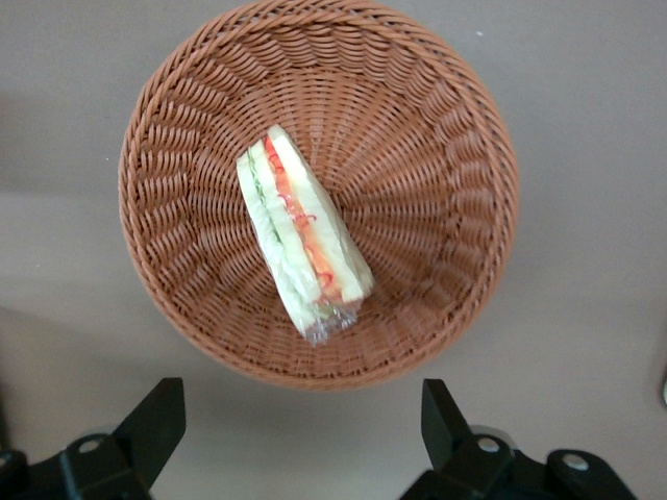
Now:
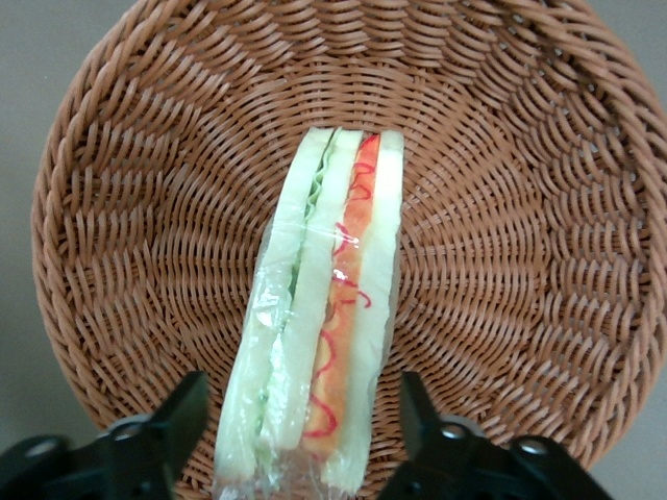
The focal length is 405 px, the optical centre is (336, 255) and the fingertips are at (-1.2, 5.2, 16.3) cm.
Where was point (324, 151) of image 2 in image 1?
[250, 165]
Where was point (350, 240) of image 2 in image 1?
[287, 197]
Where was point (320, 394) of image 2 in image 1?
[318, 270]
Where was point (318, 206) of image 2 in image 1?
[264, 194]
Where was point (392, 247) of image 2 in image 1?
[308, 184]
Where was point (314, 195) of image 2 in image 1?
[259, 190]
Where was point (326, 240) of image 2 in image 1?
[278, 206]
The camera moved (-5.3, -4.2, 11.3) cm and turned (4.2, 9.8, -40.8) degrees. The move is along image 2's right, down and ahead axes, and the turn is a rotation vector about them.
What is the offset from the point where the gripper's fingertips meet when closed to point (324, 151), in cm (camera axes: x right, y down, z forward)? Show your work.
Match in image 1: (250, 165)
Lens distortion: small
With the camera's turn undone = (250, 165) rotated by (-4.2, -9.8, 40.8) degrees = (255, 132)
Shift in x = 255 - 324 = -69 px
Pixels from centre = 255 - 336 = -81 px
Depth = (focal length * move right - pixels from centre * move ahead) / shift = (405 * (-5.3) - (-81) * 11.3) / (-69) = (-2146.5 - (-915.3)) / (-69) = -1231.2 / (-69) = 17.8 cm
Right of the camera = (x - centre x) * depth / focal length = (324 - 336) * 17.8 / 405 = -0.5 cm
Down from the camera = (y - centre y) * depth / focal length = (151 - 255) * 17.8 / 405 = -4.6 cm
From the fingertips = (right, down, depth) - fingertips = (-0.5, -4.6, 17.8) - (-1.2, 5.2, 16.3) = (0.7, -9.8, 1.5) cm
Between the fingers? no
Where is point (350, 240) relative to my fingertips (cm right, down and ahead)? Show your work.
Match in image 1: (287, 197)
Lens distortion: small
With the camera's turn undone = (287, 197) rotated by (-4.2, -9.8, 40.8) degrees = (263, 182)
Shift in x = 263 - 350 = -87 px
Pixels from centre = 263 - 336 = -73 px
Depth = (focal length * move right - pixels from centre * move ahead) / shift = (405 * (-5.3) - (-73) * 11.3) / (-87) = (-2146.5 - (-824.9)) / (-87) = -1321.6 / (-87) = 15.2 cm
Right of the camera = (x - centre x) * depth / focal length = (350 - 336) * 15.2 / 405 = 0.5 cm
Down from the camera = (y - centre y) * depth / focal length = (240 - 255) * 15.2 / 405 = -0.6 cm
From the fingertips = (right, down, depth) - fingertips = (0.5, -0.6, 15.2) - (-1.2, 5.2, 16.3) = (1.7, -5.8, -1.1) cm
Between the fingers? no
